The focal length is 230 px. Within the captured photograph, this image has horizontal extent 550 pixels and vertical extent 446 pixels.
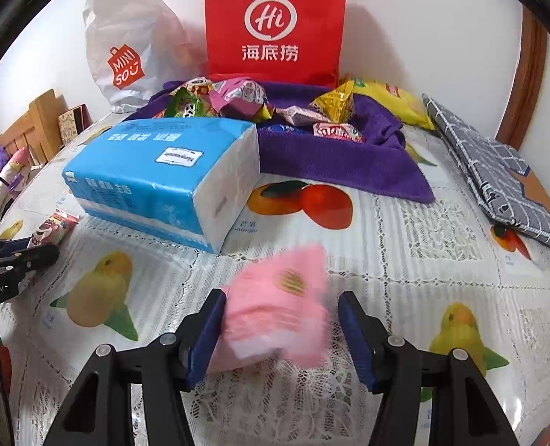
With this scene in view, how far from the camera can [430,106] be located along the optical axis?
0.973 feet

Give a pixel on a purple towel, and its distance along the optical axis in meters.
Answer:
[339, 157], 0.187 meters

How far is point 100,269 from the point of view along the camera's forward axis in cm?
13.3

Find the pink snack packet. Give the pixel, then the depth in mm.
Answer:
(279, 304), 96 mm

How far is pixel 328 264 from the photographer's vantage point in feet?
0.468

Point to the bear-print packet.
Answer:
[53,229]

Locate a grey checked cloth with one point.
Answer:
[493,169]

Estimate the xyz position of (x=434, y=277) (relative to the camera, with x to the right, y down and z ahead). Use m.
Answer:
(0.113, 0.037, 0.132)

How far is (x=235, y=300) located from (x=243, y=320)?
0.012 metres

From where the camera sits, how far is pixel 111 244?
0.488 ft

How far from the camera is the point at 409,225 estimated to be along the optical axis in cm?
16.7

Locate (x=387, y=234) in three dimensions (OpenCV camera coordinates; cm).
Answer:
(8.5, 0.8, 16.0)

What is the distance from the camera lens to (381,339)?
2.71 inches

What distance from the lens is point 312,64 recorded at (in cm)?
30.0

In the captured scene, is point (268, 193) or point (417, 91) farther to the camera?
point (417, 91)

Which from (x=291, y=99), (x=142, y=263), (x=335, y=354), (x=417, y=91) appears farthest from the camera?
(x=417, y=91)

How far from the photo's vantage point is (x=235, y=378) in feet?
0.305

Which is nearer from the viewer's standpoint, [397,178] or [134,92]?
[397,178]

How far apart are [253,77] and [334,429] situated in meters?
0.439

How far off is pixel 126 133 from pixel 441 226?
27.6cm

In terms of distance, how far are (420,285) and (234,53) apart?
0.415 meters
